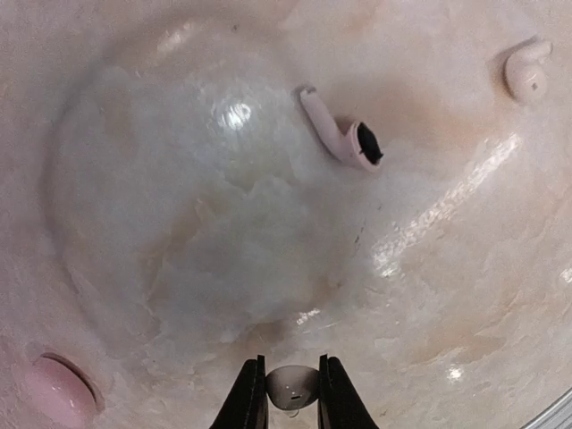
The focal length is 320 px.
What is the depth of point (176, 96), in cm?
9.7
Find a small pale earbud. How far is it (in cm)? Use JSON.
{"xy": [356, 147], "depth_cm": 8.8}
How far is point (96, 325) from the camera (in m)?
0.12
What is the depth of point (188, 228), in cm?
10.9
